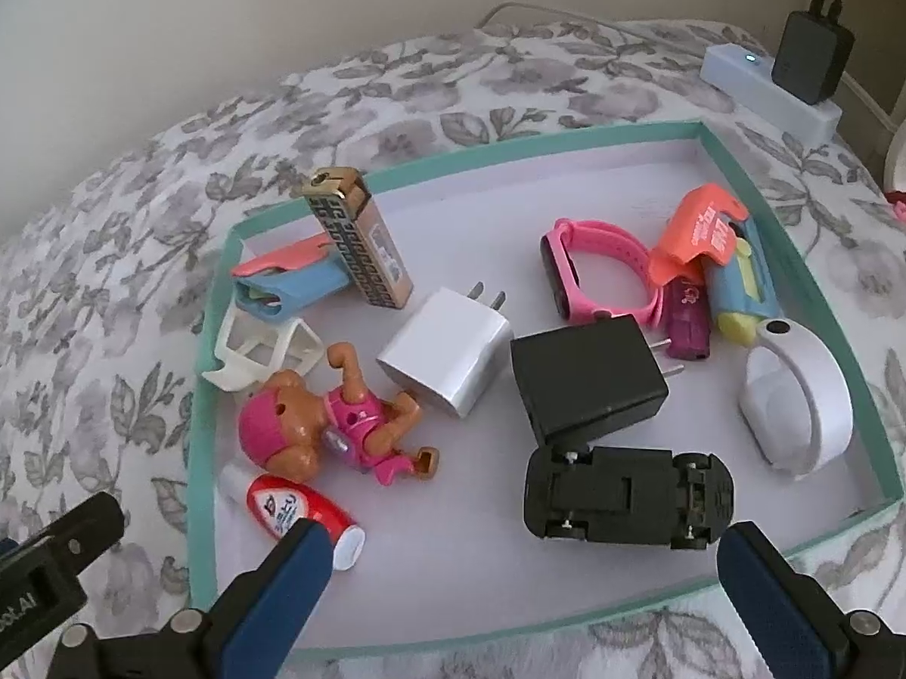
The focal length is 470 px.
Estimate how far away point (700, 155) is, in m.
0.240
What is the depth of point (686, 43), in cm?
32.9
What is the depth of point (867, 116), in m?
0.290
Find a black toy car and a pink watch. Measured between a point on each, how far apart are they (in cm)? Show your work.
Black toy car: pixel (640, 496), depth ≈ 15.0 cm
Pink watch: pixel (569, 237), depth ≈ 21.3 cm
Difference across the image ≈ 10.9 cm
Depth difference = 21.3 - 15.0 = 6.3 cm
Distance = √(difference across the image² + depth difference²) = √(10.9² + 6.3²) = 12.6 cm
